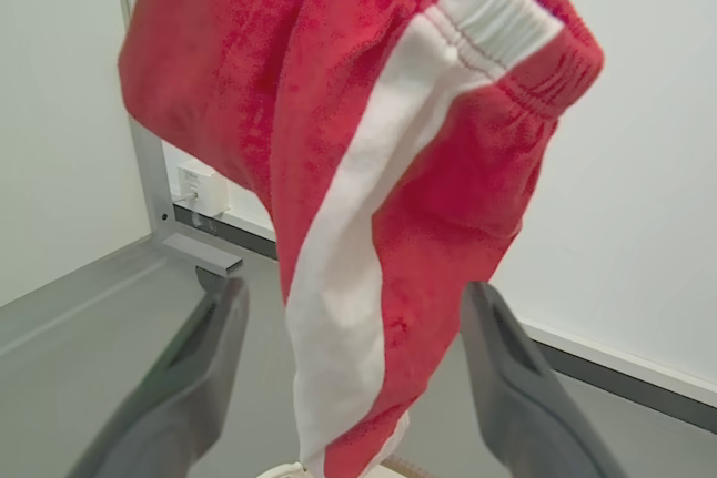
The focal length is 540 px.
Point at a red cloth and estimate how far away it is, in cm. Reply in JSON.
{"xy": [359, 56], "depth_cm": 10.9}
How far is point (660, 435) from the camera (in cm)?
69.9
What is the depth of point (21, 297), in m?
0.805
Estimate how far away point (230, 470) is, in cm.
65.2
